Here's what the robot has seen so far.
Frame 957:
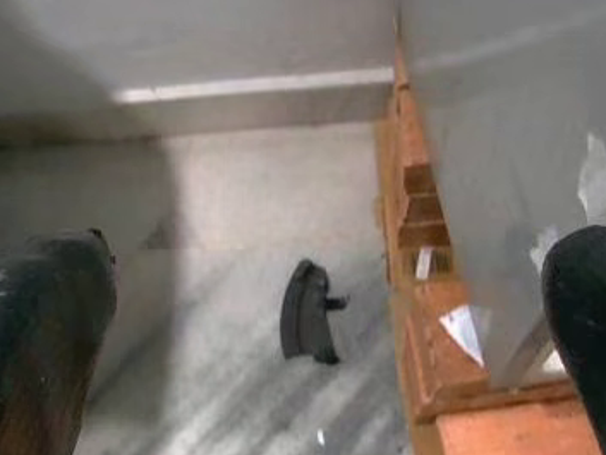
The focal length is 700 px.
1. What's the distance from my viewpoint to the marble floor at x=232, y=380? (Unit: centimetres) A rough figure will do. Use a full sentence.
Looking through the camera, the marble floor at x=232, y=380 is about 81 cm away.
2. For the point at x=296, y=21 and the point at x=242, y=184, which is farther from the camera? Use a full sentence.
Checking the point at x=296, y=21 against the point at x=242, y=184, the farther from the camera turns out to be the point at x=242, y=184.
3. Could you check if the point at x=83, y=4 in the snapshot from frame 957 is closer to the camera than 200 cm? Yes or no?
Yes.
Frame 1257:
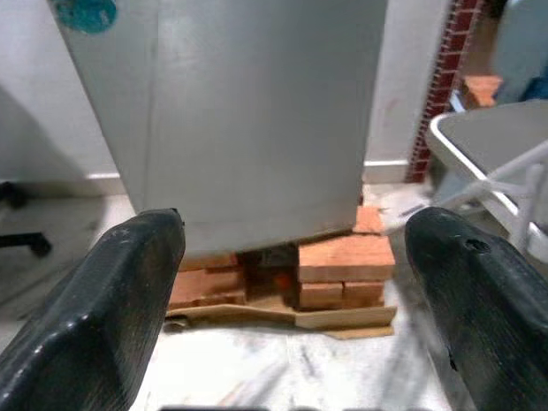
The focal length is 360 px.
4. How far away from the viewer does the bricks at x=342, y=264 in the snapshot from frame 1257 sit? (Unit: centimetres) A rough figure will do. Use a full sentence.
From where the picture was taken, the bricks at x=342, y=264 in the snapshot from frame 1257 is about 78 cm away.
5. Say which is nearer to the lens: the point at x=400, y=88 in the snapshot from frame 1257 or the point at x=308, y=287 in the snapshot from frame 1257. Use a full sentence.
The point at x=400, y=88 in the snapshot from frame 1257 and the point at x=308, y=287 in the snapshot from frame 1257 differ in depth, and the closer of them is the point at x=308, y=287 in the snapshot from frame 1257.
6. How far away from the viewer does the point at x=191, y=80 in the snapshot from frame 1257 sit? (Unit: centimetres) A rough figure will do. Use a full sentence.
The image puts the point at x=191, y=80 in the snapshot from frame 1257 at a depth of 55 cm.
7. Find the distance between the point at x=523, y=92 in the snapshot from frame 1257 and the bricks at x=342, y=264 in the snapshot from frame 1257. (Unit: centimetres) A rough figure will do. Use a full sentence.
Going straight from the point at x=523, y=92 in the snapshot from frame 1257 to the bricks at x=342, y=264 in the snapshot from frame 1257 covers 61 cm.
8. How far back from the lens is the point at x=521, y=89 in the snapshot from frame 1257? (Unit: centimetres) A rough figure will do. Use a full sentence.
The point at x=521, y=89 in the snapshot from frame 1257 sits 86 cm from the camera.
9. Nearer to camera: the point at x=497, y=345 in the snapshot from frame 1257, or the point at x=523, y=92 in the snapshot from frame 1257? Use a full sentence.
Checking the point at x=497, y=345 in the snapshot from frame 1257 against the point at x=523, y=92 in the snapshot from frame 1257, the one with less depth is the point at x=497, y=345 in the snapshot from frame 1257.
